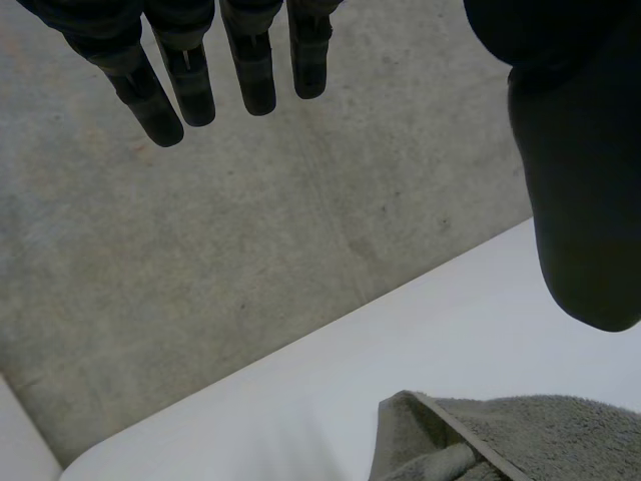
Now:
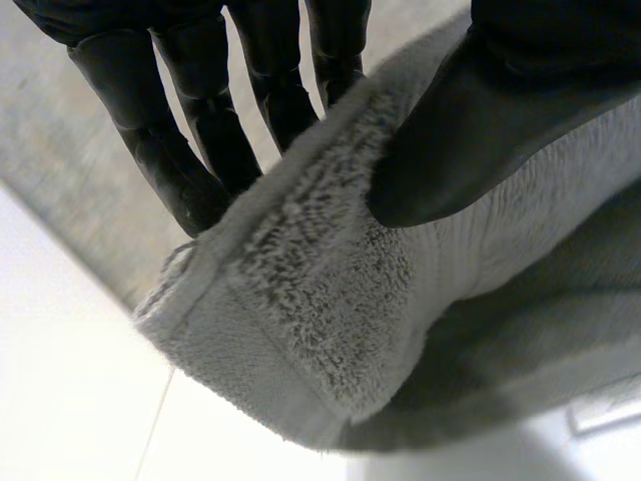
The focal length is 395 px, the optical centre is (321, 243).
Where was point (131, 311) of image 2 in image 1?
[26, 404]
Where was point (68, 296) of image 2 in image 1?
out of view
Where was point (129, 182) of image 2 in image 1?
[68, 270]
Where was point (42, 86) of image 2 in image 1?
[4, 160]
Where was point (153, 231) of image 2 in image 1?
[79, 323]
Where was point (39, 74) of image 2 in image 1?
[5, 148]
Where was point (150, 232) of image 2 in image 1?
[75, 324]
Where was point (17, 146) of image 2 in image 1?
out of view
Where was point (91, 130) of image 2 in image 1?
[43, 212]
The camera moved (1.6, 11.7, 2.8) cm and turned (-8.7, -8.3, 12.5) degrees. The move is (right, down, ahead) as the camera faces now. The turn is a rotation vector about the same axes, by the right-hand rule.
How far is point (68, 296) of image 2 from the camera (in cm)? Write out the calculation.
Match in image 1: out of view, so can't triangulate
Estimated depth ~ 56.5 cm
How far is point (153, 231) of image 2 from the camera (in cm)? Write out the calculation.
Match in image 1: (79, 323)
Lens distortion: small
With the camera's turn undone = (79, 323) rotated by (8.7, 8.3, -12.5) degrees = (171, 299)
Parallax in y = 299 - 231 = 68 px
Pixels from centre = 299 - 243 = 56 px
Depth = (focal length * move down - pixels from centre * move ahead) / parallax = (395 * 11.7 - 56 * 2.8) / 68 = (4621.5 - 156.8) / 68 = 4464.7 / 68 = 65.7 cm
